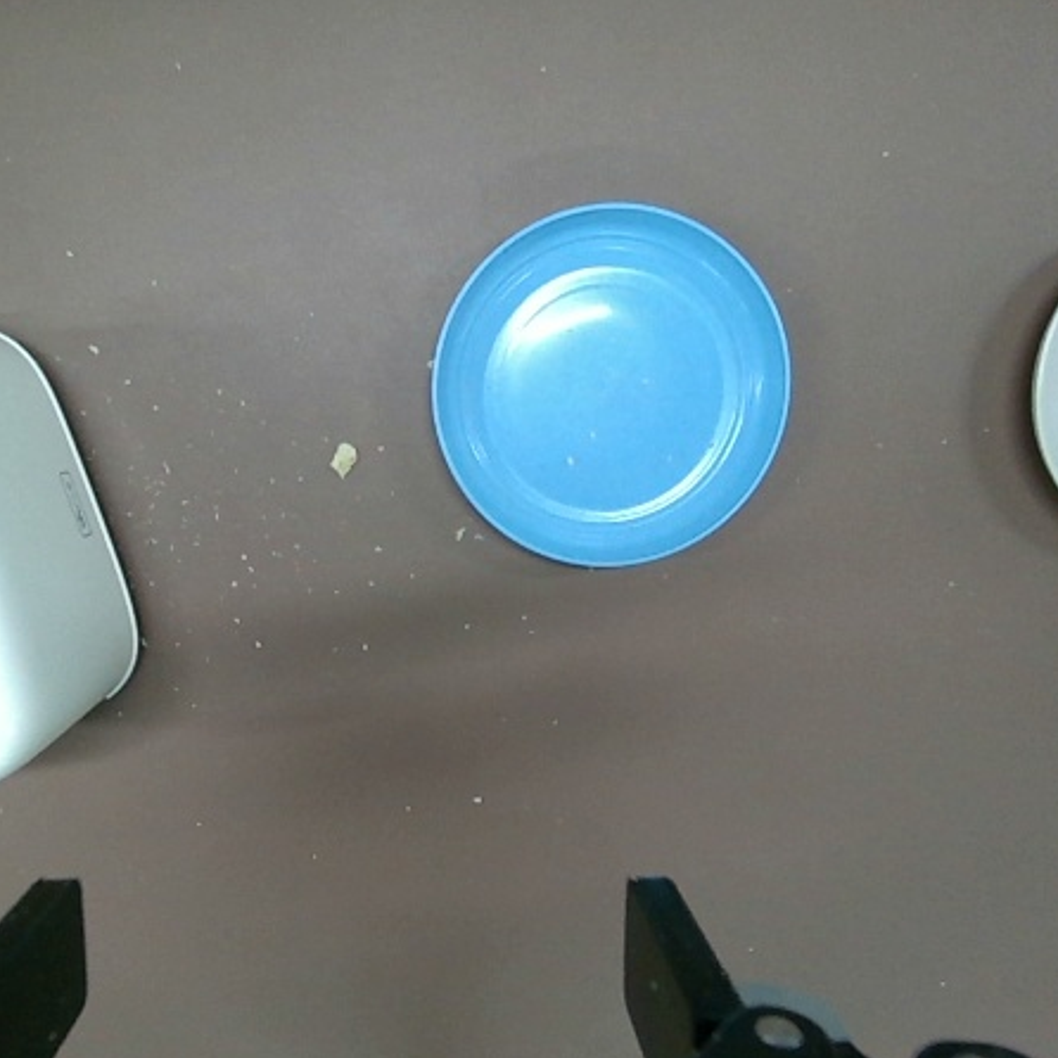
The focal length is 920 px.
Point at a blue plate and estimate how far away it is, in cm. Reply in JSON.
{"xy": [610, 378], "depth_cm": 52.0}
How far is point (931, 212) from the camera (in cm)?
50.9
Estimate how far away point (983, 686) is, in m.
0.554
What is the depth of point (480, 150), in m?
0.509
